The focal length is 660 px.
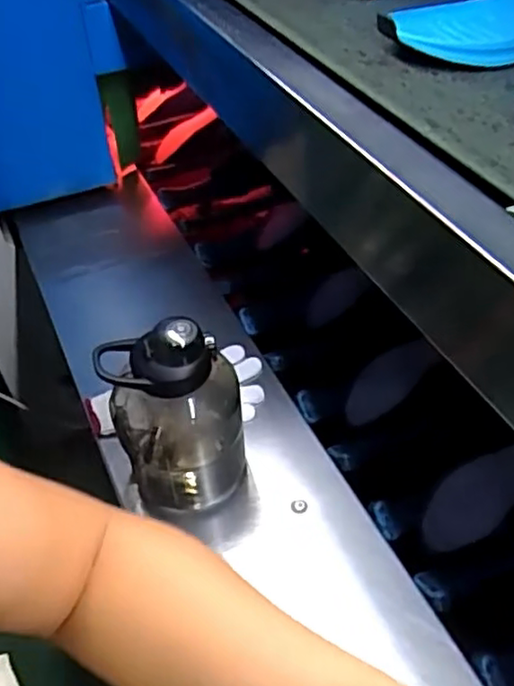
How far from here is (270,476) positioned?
763 mm

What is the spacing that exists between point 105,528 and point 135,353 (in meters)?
0.31

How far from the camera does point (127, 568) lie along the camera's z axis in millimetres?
315

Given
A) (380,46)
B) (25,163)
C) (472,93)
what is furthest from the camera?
(25,163)

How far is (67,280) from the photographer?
1.00m

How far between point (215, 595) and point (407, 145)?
1.089 feet

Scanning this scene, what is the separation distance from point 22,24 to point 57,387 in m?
0.65

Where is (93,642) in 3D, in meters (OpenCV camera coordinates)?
(-0.079, 0.145, 0.326)

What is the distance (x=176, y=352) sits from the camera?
2.028 feet

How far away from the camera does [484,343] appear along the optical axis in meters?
0.73

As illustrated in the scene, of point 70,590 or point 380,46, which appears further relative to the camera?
point 380,46

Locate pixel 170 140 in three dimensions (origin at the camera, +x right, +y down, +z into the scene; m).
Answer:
(-0.176, -0.411, 1.339)

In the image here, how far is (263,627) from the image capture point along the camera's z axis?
0.29 meters

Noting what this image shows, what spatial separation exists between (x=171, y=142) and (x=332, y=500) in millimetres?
881

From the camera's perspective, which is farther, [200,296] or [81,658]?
[200,296]

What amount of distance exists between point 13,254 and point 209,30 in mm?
658

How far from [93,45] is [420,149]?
736 mm

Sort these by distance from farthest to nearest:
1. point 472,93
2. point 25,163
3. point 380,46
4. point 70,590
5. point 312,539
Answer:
point 25,163, point 312,539, point 380,46, point 472,93, point 70,590

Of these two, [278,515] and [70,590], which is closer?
[70,590]

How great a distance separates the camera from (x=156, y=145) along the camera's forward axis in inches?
52.46

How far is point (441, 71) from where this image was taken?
1.842 ft

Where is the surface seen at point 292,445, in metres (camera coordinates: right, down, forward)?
(0.043, 0.122, 0.788)

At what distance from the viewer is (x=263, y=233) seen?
3.511ft
